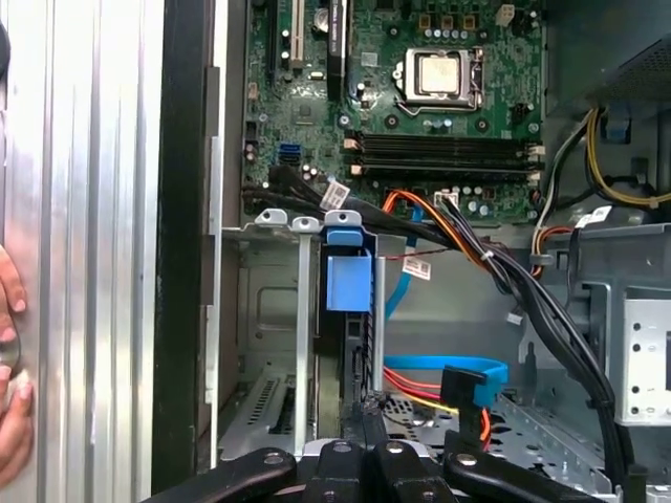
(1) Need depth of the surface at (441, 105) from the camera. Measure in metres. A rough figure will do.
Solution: Looks like 0.34 metres.
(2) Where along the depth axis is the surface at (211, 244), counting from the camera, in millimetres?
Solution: About 188 millimetres from the camera.
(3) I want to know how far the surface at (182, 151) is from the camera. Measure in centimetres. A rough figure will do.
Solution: Roughly 18 centimetres from the viewpoint.
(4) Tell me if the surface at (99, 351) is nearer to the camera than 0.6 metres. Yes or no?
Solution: Yes
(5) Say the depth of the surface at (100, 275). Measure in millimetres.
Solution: About 352 millimetres.
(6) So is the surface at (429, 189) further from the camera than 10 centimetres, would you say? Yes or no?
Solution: Yes
